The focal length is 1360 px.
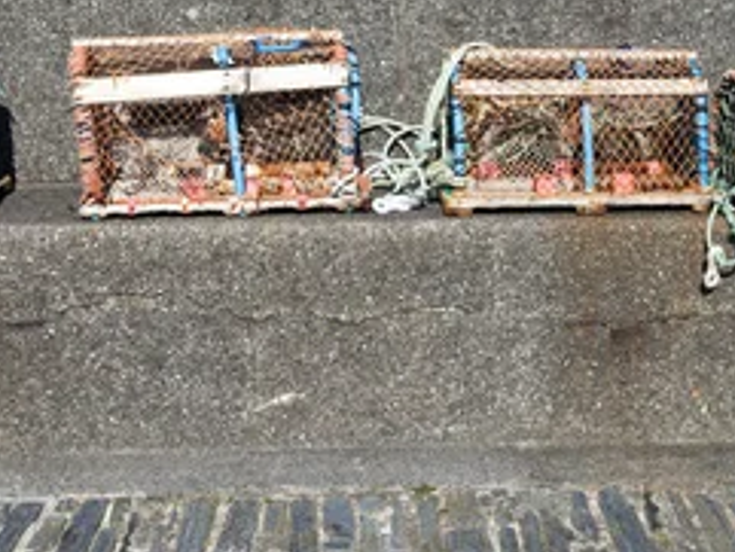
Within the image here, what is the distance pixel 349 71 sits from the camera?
14.0 feet

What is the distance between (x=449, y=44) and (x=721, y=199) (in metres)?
1.32

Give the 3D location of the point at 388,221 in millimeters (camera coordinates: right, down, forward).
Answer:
(67, -171, 4230)

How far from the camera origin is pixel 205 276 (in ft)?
13.7

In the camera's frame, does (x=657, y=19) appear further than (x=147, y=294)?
Yes

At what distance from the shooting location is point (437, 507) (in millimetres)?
3889

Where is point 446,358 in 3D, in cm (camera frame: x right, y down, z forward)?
(25, 25, 424)

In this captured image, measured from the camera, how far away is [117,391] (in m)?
4.27

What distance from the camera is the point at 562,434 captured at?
427cm

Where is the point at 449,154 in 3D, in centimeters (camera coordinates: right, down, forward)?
(27, -40, 440)

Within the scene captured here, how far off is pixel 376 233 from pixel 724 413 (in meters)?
1.23

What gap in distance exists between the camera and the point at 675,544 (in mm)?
3644

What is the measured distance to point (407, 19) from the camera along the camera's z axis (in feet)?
16.4

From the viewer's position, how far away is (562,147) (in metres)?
4.44

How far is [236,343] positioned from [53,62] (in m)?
1.46

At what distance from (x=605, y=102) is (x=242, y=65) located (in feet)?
3.85

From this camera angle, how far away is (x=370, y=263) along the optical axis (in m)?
4.17

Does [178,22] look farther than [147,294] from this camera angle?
Yes

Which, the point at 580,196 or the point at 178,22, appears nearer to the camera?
the point at 580,196

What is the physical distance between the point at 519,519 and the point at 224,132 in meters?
1.59

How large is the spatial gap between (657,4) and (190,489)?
2.45 m
